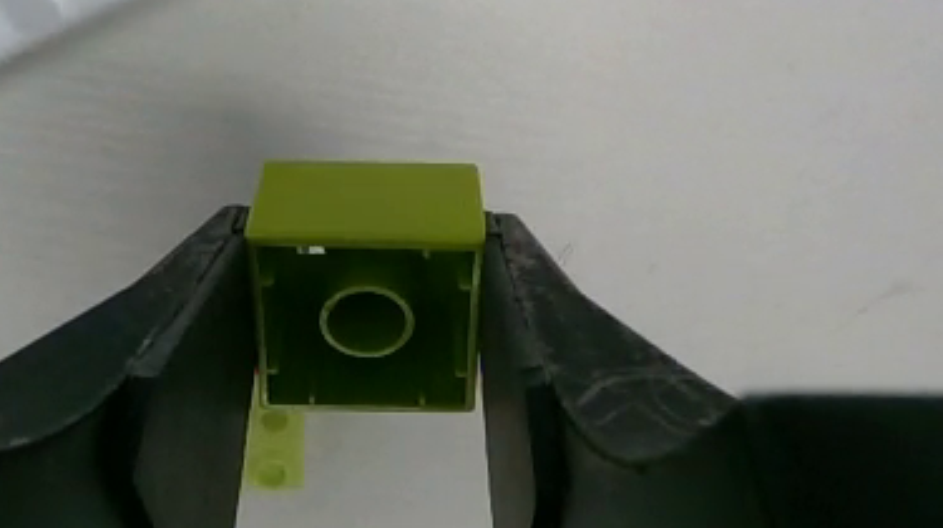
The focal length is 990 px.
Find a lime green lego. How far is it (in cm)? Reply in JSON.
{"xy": [365, 250], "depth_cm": 13.5}
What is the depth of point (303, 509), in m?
0.278
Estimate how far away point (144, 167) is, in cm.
24.4
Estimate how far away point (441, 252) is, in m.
0.136
